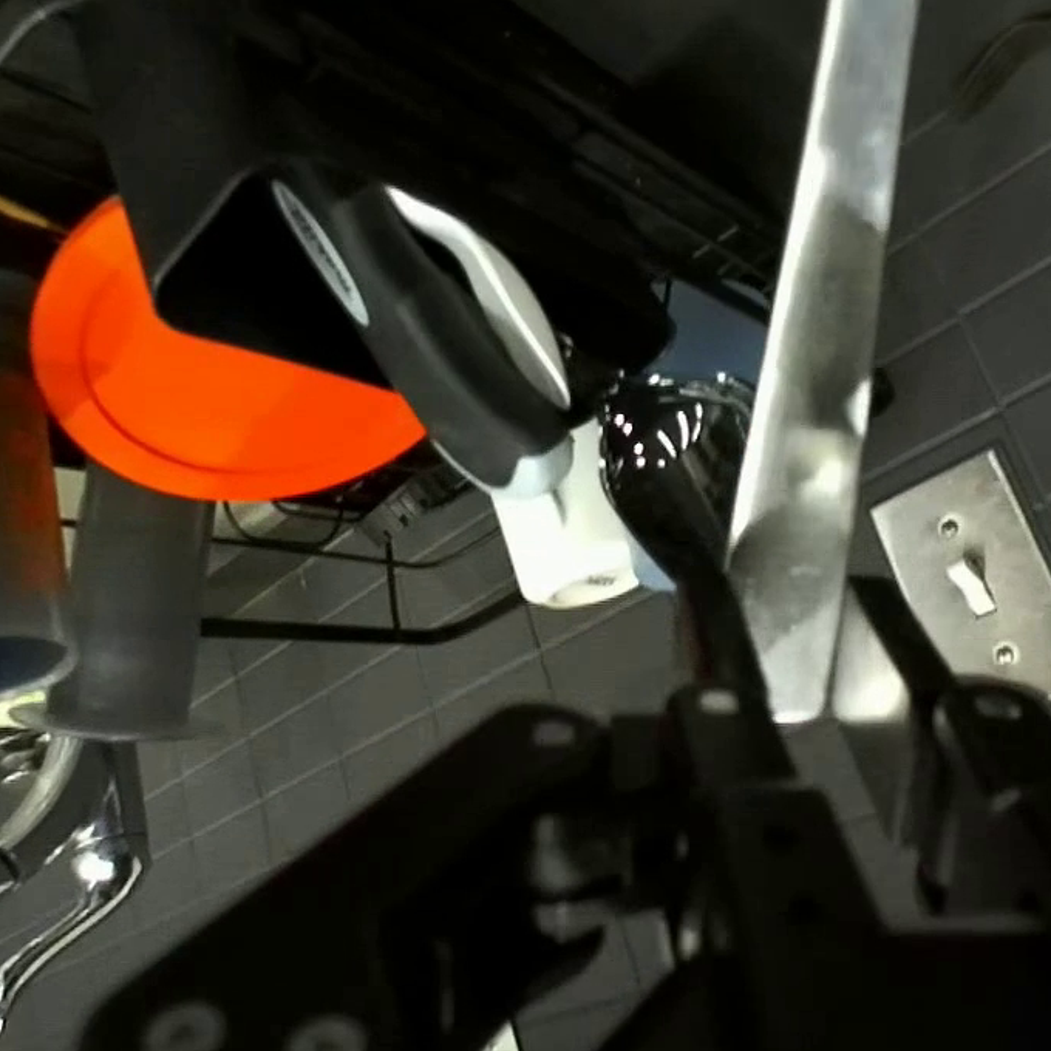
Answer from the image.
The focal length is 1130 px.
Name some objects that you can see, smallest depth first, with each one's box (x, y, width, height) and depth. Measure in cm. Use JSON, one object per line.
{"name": "orange plastic lid", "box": [31, 199, 392, 302], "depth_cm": 43.2}
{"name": "paper towel roll", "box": [491, 422, 146, 187], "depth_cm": 53.5}

